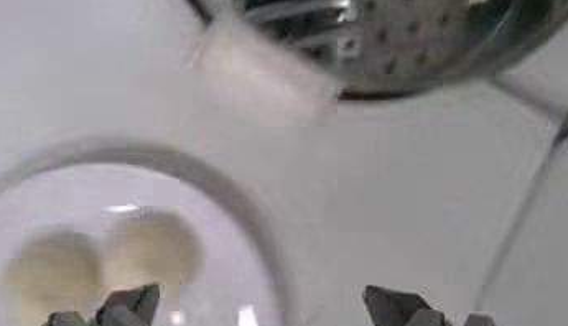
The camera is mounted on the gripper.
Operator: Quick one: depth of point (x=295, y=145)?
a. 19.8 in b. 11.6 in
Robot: a. 19.8 in
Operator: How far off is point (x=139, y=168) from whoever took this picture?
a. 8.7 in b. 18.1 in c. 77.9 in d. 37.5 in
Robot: b. 18.1 in
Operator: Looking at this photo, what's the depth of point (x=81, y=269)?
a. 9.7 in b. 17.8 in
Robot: b. 17.8 in
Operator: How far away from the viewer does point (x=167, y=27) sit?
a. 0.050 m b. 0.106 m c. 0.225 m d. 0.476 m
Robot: d. 0.476 m
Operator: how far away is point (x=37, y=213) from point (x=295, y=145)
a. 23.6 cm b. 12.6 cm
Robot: a. 23.6 cm
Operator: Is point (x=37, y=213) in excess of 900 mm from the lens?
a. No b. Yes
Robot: a. No
